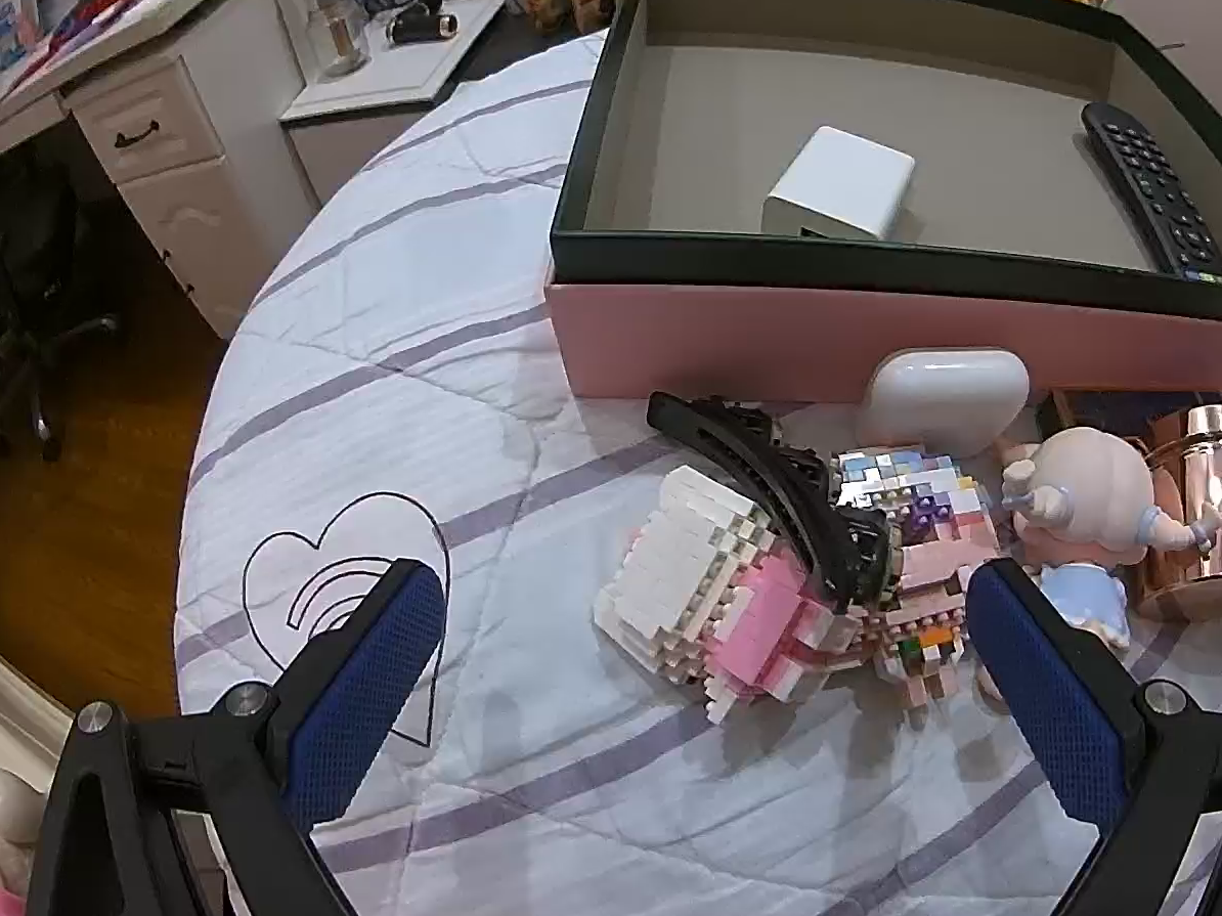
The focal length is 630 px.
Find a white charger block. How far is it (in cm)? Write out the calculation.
Position in the image: (843, 185)
Edges: (781, 175), (897, 213)
Apparent size = √((897 - 781)² + (213 - 175)²) = 122 px
Physical size ≈ 3.9 cm
Depth = focal length · physical size / apparent size = 630 · 3.9 / 122 = 20.1 cm
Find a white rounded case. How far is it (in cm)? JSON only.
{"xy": [951, 390], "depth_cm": 14.3}
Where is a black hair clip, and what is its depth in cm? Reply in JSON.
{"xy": [767, 487], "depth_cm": 13.1}
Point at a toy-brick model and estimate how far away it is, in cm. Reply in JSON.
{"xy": [715, 600], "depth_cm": 11.9}
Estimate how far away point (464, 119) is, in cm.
25.9
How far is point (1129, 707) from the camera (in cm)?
6.0
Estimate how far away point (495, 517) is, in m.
0.153
